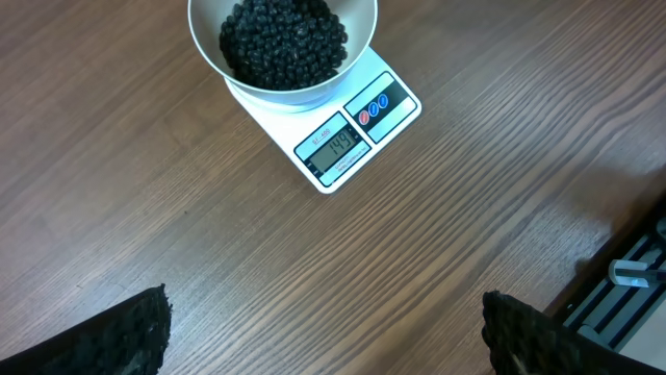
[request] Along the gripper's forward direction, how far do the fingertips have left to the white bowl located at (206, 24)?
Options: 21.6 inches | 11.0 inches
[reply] 11.0 inches
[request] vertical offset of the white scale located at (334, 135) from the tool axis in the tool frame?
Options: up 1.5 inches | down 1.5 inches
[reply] down 1.5 inches
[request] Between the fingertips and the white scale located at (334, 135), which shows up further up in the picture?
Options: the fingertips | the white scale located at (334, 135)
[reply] the white scale located at (334, 135)
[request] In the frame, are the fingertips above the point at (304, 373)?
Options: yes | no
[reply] yes
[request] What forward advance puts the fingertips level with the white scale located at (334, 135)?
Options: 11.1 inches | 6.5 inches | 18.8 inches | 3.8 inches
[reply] 11.1 inches
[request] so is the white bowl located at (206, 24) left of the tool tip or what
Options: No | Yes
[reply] Yes
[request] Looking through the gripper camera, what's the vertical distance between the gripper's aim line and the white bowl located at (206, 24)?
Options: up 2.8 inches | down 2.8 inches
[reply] up 2.8 inches
